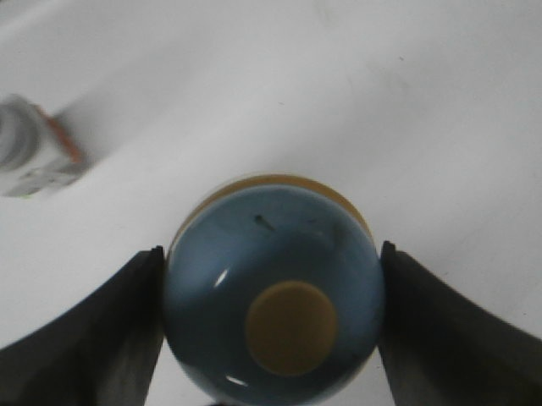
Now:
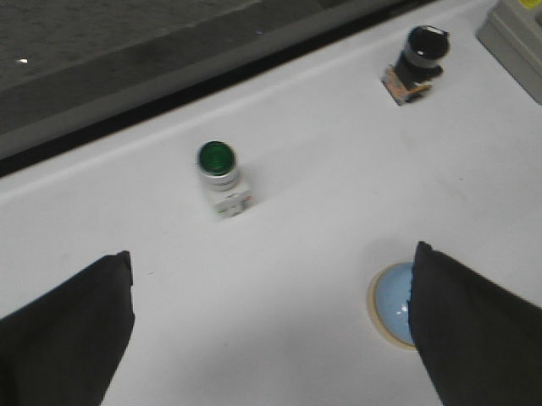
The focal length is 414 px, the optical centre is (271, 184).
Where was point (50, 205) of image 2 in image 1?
out of view
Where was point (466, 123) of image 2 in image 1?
out of view
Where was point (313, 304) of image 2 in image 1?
hidden
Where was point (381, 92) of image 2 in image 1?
out of view
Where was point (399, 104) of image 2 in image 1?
out of view
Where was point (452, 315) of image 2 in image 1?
on the gripper
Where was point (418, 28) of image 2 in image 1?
out of view
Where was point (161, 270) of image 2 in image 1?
out of view
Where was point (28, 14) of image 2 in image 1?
out of view
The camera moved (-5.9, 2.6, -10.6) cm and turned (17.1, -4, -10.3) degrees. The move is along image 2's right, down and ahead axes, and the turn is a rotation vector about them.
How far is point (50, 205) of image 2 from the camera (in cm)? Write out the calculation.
Match in image 1: out of view, so can't triangulate
Depth ≈ 33.2 cm
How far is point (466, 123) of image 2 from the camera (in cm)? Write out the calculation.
Match in image 1: out of view, so can't triangulate
Depth ≈ 38.8 cm
